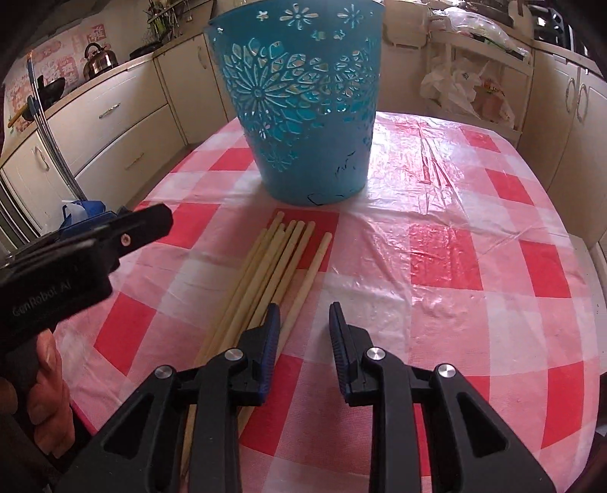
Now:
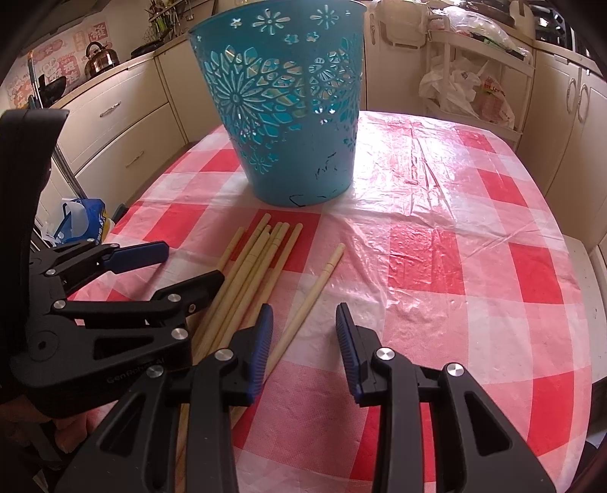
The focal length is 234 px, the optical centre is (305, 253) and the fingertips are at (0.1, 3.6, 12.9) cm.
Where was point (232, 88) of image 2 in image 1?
[254, 83]
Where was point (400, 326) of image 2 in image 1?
[425, 322]
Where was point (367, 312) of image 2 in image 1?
[393, 309]
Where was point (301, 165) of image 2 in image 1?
[321, 163]
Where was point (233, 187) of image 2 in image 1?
[246, 186]
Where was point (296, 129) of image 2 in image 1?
[318, 126]
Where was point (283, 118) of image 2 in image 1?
[306, 115]
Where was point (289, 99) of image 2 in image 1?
[314, 95]
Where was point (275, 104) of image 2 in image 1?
[300, 101]
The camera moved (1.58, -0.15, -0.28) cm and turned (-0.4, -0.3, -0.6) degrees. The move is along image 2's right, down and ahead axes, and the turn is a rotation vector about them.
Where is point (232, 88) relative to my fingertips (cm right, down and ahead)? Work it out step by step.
Same point in image 1: (254, 83)
Lens distortion: too large to triangulate
Depth by eye: about 11.1 cm
Right of the camera: about -4.4 cm
Down from the camera: about -10.1 cm
Offset = (right, down, depth) - fingertips = (-4.4, -10.1, 11.1) - (0.1, 3.6, 12.9) = (-4.5, -13.7, -1.8) cm
If I closed now, would that point be between the fingertips? no
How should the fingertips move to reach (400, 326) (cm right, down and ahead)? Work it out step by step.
Same point in image 1: (425, 322)
Lens distortion: too large to triangulate
Depth by eye: about 12.0 cm
Right of the camera: about 5.4 cm
Down from the camera: about 4.1 cm
Offset = (right, down, depth) - fingertips = (5.4, 4.1, 12.0) - (0.1, 3.6, 12.9) = (5.3, 0.5, -0.9) cm
If I closed now, would that point be between the fingertips? no
